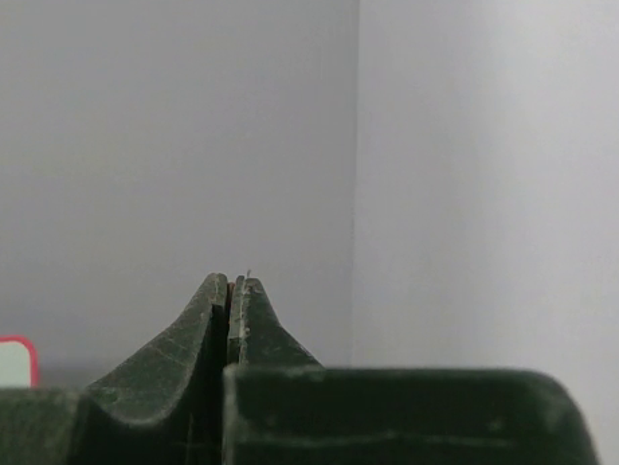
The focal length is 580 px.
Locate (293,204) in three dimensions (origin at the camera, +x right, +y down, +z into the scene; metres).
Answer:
(-0.023, -0.037, 0.777)

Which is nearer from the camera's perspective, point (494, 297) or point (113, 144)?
point (494, 297)

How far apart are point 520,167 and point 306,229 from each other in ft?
1.244

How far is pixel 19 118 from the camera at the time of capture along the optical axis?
618mm

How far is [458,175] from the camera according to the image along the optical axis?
54.4 cm

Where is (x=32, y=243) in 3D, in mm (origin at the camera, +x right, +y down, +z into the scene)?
(-338, 14, 682)

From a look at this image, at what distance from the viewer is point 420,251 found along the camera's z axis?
63.3 cm

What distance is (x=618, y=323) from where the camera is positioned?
39.8 cm

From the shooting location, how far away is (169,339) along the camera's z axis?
0.097m

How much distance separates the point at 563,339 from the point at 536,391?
0.453 meters

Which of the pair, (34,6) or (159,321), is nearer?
(34,6)

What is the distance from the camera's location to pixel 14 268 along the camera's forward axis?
687mm

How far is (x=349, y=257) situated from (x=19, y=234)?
0.439 meters

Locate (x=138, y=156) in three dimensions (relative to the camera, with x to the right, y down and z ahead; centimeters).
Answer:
(-20.5, -9.1, 68.1)

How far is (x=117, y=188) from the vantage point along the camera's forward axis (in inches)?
27.08

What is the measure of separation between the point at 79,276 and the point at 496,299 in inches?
19.44

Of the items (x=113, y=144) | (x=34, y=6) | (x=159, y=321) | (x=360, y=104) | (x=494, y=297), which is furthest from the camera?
(x=159, y=321)

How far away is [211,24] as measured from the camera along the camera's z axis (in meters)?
0.645

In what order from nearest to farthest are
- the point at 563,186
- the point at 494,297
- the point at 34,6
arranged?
the point at 563,186, the point at 494,297, the point at 34,6

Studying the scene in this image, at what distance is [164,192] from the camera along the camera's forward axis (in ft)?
2.330

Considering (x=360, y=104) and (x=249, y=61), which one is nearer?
(x=249, y=61)

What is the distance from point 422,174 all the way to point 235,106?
0.240m

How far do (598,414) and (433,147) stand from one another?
0.272m
